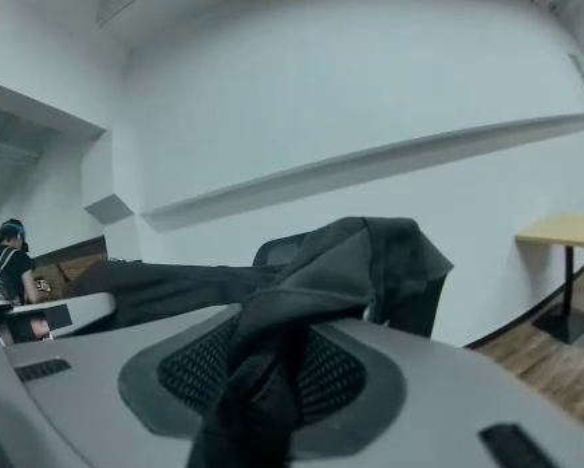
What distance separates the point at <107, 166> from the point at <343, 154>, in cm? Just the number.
150.1
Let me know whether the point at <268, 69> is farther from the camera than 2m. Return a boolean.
False
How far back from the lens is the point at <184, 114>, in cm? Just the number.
106.9
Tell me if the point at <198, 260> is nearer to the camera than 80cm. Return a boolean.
False
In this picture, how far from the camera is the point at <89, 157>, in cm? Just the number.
99.9
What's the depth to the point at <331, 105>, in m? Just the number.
0.973
